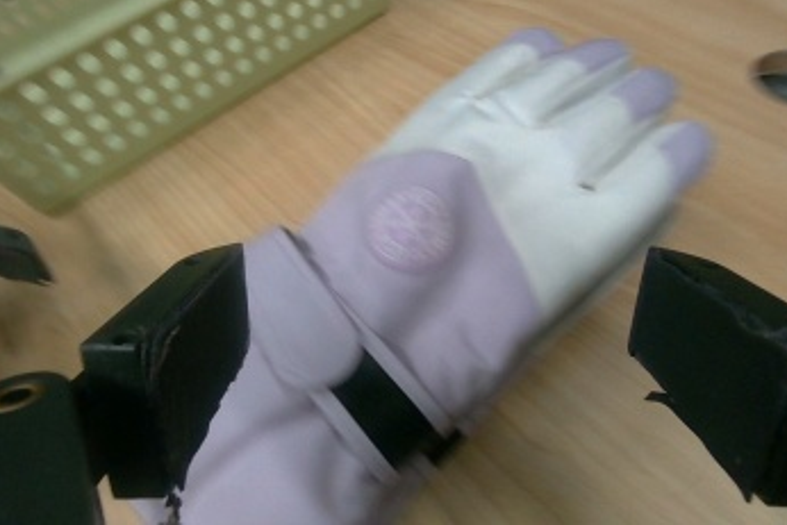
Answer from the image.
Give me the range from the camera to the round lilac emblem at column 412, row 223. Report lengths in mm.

161 millimetres

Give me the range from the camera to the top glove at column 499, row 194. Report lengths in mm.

172 millimetres

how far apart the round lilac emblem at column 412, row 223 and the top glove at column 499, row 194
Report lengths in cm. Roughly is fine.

3 centimetres

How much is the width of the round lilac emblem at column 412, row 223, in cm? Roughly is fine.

3 centimetres

